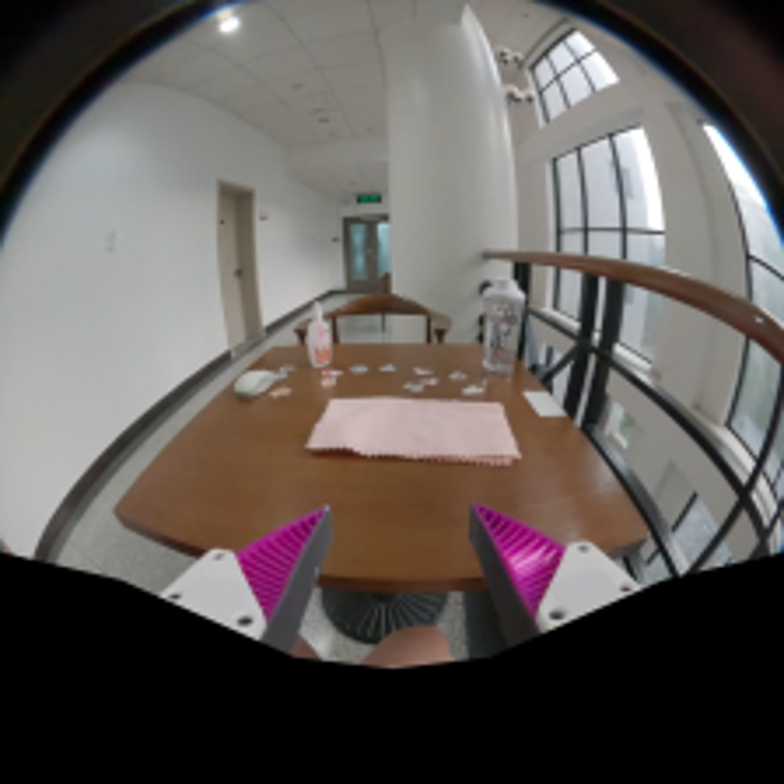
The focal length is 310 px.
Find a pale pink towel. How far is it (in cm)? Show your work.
Pixel: (414, 428)
Edge pixels: (321, 423), (513, 434)
Span in pixels = √((513 − 321)² + (434 − 423)²) = 192 px
True span ≈ 29.9 cm
Distance = focal length × true span ÷ span in pixels = 310 × 29.9 ÷ 192 = 48.3 cm
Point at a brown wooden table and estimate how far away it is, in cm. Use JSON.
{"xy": [246, 491], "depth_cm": 33.8}
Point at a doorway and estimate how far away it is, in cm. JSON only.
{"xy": [365, 253], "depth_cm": 709.7}
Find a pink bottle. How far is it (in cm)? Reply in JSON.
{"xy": [323, 341], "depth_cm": 69.7}
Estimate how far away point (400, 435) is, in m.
0.443
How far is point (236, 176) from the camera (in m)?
2.628
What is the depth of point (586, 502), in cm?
30.0
